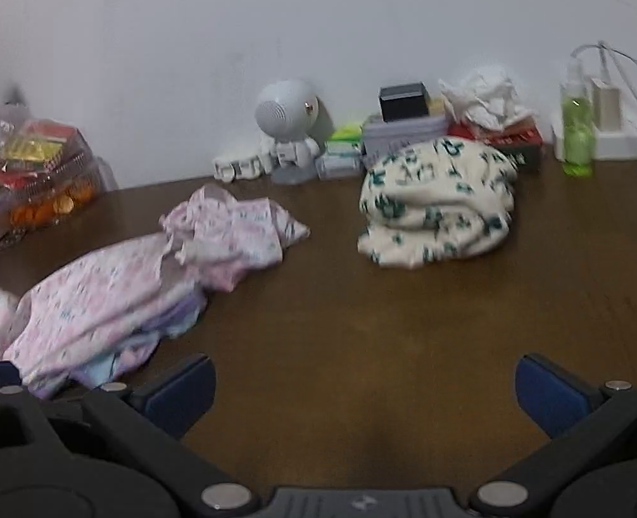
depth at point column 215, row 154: 72 centimeters
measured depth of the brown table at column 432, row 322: 32 centimeters
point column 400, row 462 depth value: 23 centimeters
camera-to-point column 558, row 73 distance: 48 centimeters
